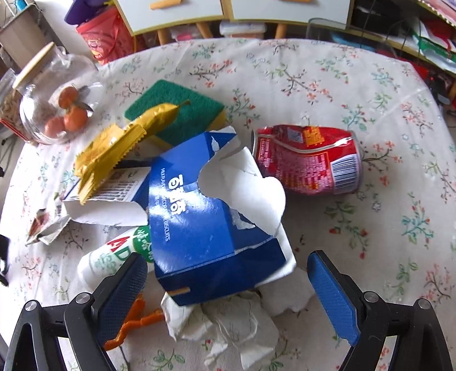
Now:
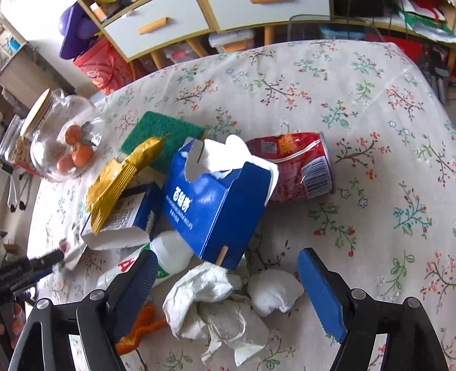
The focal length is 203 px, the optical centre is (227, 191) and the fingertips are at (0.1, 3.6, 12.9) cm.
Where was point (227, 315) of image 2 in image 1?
[237, 314]
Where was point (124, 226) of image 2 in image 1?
[121, 199]
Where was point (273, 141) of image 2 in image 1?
[299, 131]
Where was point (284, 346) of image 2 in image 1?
[290, 347]
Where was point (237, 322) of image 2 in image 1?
[249, 322]
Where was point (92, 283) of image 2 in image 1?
[71, 264]
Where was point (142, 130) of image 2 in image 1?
[152, 97]
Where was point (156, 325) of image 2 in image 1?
[146, 319]
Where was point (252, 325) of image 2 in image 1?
[263, 325]
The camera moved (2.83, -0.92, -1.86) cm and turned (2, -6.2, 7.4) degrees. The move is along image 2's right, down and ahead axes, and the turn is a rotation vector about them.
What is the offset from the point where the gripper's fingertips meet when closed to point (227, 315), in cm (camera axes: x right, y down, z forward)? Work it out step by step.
Same point in image 1: (237, 314)
Lens distortion: significant, but it mostly cancels in the depth
With the camera's turn undone = (237, 314) rotated by (-2, 6.2, -7.4) degrees = (277, 322)
Shift in x = 277 - 227 = 50 px
Pixels from centre = 277 - 227 = 50 px
Depth = (focal length × move right - pixels from centre × move ahead) / shift = (203 × 2.83 - 50 × (-1.86)) / 50 = (574.49 - (-93)) / 50 = 667.49 / 50 = 13.3 cm
Right of the camera ≈ 0.0 cm
Down from the camera ≈ 9.4 cm
Offset = (right, down, depth) - fingertips = (0.0, 9.4, 13.3) - (0.1, 3.6, 12.9) = (-0.1, 5.8, 0.4) cm
Is that point where the fingertips would close? no
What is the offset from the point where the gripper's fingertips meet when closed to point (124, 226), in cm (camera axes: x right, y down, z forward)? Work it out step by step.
Same point in image 1: (121, 199)
Lens distortion: too large to triangulate
Depth by eye ≈ 15.3 cm
Right of the camera ≈ -8.6 cm
Down from the camera ≈ 3.0 cm
Offset = (right, down, depth) - fingertips = (-8.6, 3.0, 15.3) - (0.1, 3.6, 12.9) = (-8.7, -0.6, 2.4) cm
Is that point where the fingertips would close? no
